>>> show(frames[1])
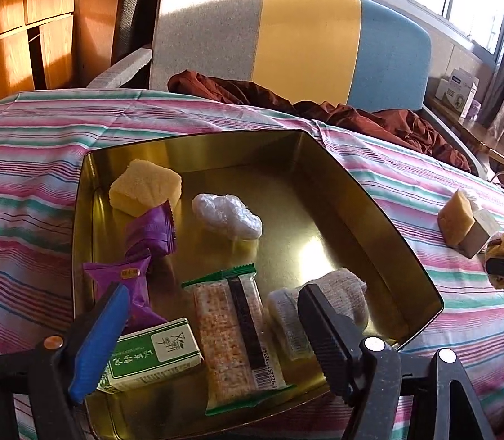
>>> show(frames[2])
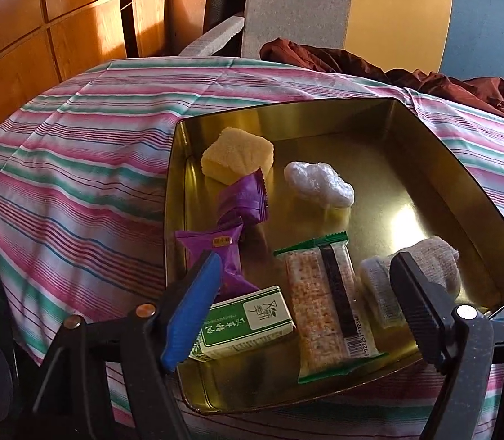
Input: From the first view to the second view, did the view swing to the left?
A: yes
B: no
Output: A
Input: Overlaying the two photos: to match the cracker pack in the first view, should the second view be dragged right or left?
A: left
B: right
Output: A
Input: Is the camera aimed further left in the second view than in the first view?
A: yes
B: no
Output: A
